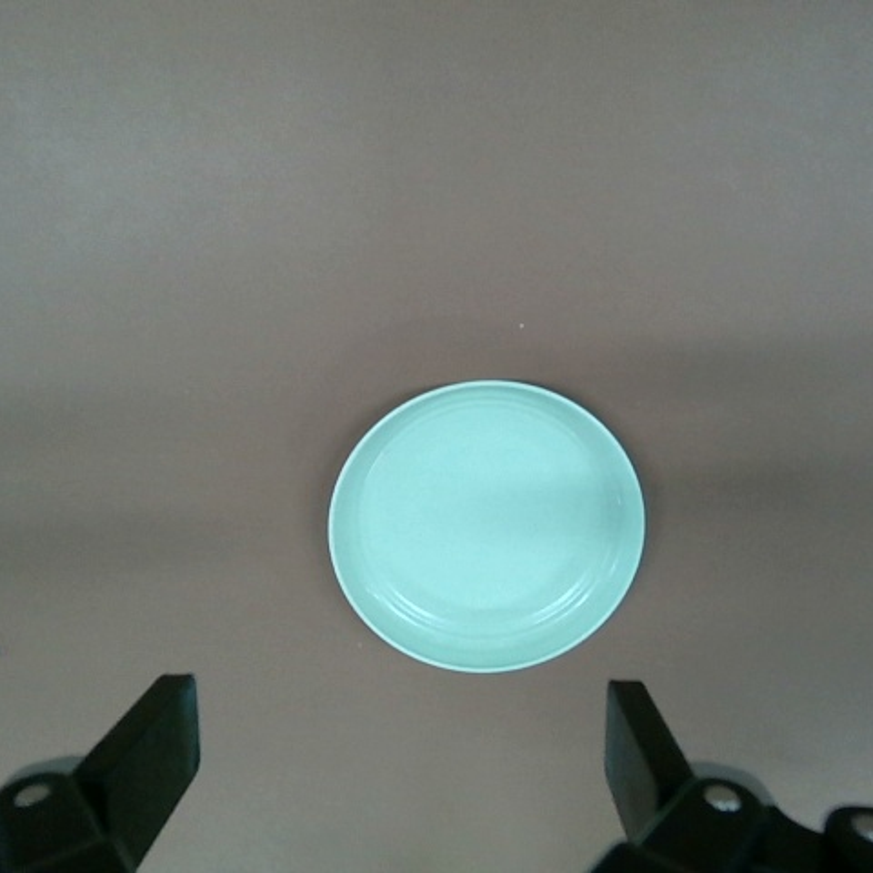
Q: how far is the blue plate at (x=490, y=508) away from the gripper tips
Answer in cm. Digits only.
A: 29.8
